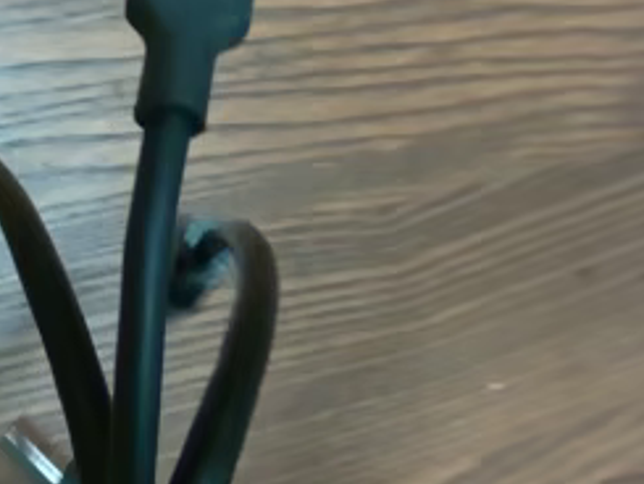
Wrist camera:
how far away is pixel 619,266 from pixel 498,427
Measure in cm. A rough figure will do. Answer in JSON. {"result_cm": 8}
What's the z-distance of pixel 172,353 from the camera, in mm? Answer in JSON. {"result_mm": 254}
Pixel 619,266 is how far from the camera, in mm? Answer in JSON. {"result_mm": 339}
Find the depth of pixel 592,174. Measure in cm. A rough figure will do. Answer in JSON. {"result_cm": 34}
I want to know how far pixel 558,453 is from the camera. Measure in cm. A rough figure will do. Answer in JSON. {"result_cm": 32}
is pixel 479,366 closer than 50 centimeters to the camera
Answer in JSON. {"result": true}
